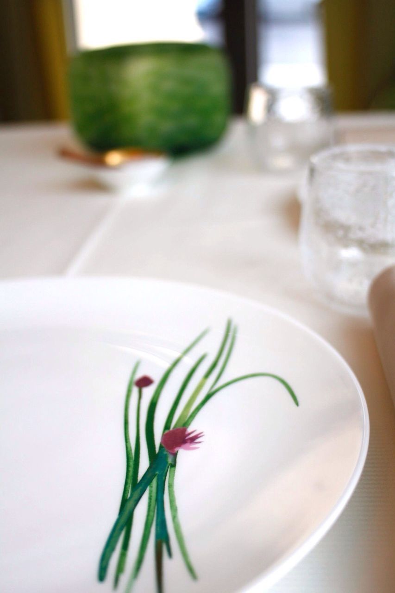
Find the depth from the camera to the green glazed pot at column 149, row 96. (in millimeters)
Approximately 904 millimeters.
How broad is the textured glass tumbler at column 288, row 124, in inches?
Roughly 3.4 inches.
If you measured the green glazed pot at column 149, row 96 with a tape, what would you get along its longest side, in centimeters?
Around 16.1 centimeters, longest side.
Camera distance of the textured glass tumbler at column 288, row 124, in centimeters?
Maybe 85.0 centimeters.
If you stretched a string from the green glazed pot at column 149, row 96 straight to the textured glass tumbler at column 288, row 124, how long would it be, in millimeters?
It's about 149 millimeters.
